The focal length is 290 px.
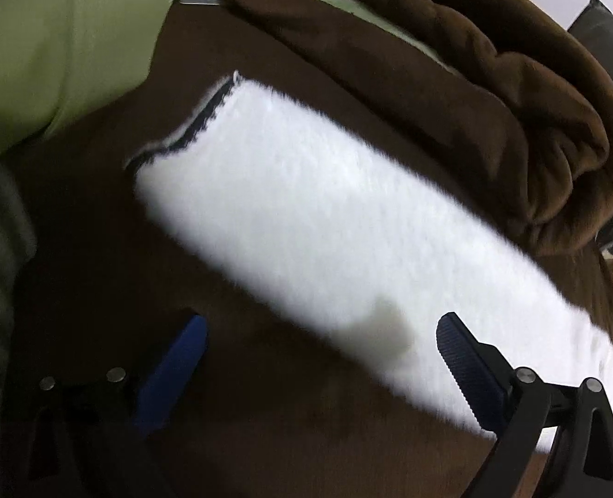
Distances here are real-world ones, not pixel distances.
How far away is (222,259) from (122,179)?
0.065m

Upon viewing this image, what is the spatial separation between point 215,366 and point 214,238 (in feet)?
0.171

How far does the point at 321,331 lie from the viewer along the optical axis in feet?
0.378

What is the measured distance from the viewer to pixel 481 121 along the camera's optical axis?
6.62 inches

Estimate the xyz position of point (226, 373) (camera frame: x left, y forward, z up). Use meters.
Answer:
(0.031, 0.098, -0.047)

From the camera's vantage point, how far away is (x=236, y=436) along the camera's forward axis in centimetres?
8.7

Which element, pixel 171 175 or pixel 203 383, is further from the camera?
pixel 171 175

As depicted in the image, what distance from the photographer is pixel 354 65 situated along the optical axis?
0.657 feet

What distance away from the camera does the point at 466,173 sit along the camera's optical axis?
0.192m

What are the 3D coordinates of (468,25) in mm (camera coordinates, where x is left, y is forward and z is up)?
(-133, 152, 185)

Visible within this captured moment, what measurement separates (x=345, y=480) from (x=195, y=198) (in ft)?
0.447

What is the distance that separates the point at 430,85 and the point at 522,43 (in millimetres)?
108

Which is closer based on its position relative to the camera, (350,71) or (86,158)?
(86,158)

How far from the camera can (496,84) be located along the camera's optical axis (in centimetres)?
15.6

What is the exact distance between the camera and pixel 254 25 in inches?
9.36

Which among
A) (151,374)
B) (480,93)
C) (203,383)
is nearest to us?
(151,374)

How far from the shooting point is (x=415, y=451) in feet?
0.333
